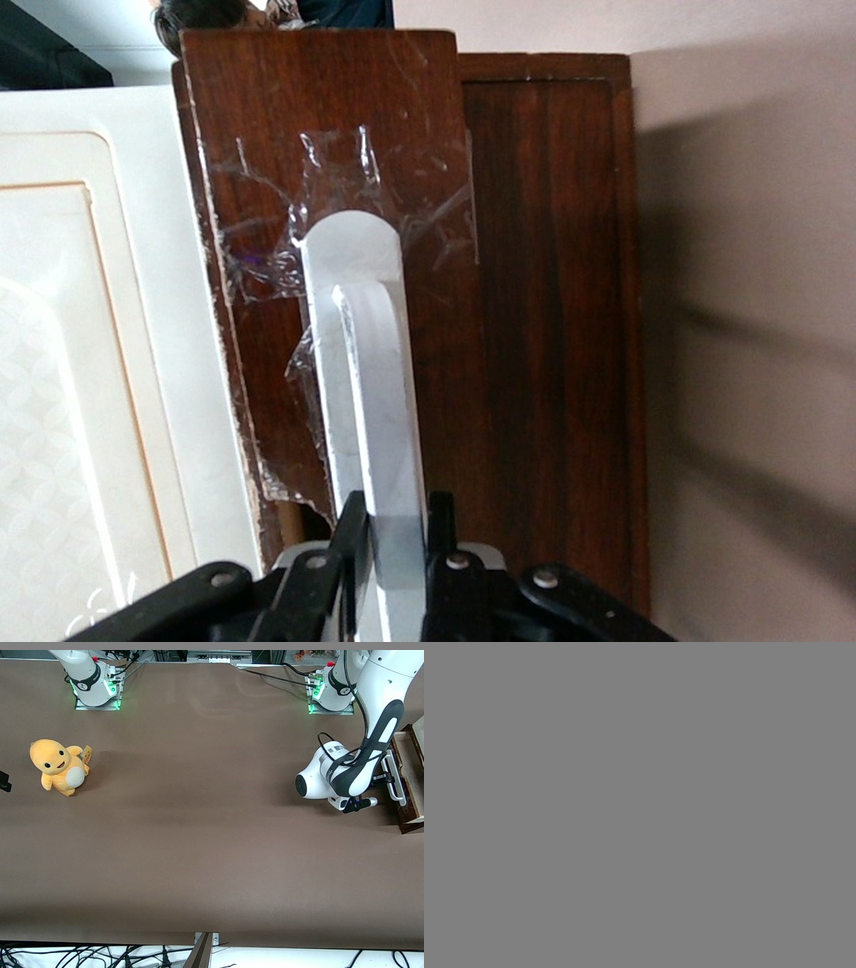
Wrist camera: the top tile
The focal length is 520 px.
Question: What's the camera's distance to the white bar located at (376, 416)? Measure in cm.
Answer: 14

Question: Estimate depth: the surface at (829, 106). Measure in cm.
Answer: 17

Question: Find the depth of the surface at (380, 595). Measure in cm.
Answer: 14

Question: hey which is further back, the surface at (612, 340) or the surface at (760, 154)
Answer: surface at (612, 340)

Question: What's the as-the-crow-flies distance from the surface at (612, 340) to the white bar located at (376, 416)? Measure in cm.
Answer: 17

